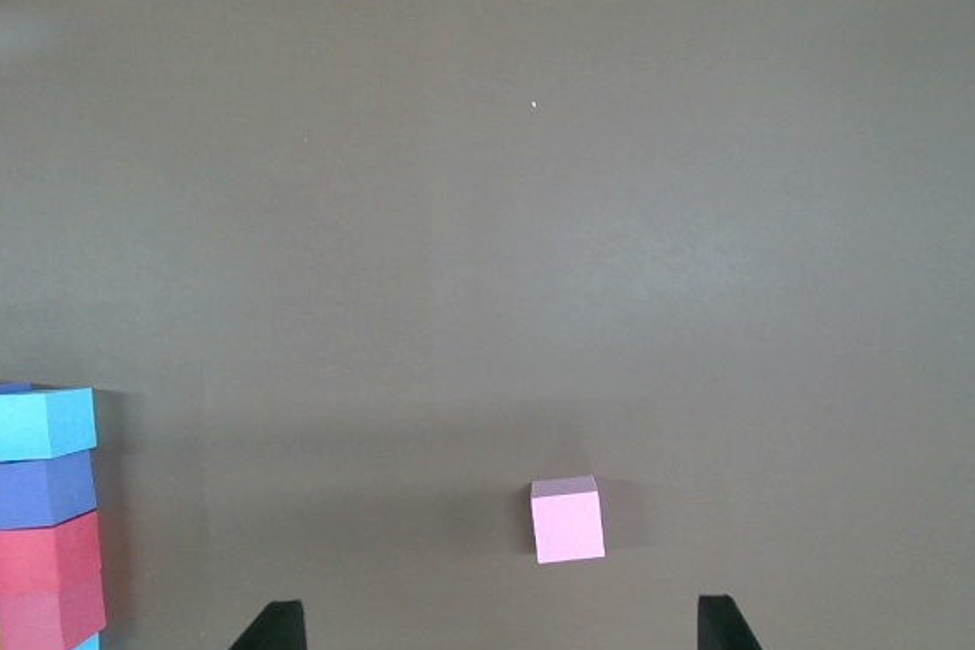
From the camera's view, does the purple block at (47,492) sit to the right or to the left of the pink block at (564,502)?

left

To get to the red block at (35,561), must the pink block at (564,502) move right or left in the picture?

left

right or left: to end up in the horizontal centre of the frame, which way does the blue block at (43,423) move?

right

